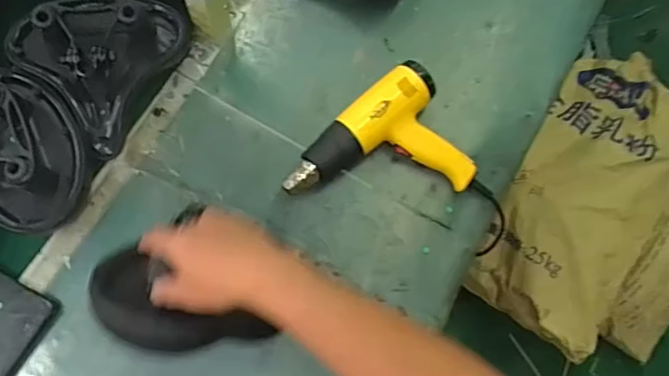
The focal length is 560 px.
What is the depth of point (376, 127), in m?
0.78
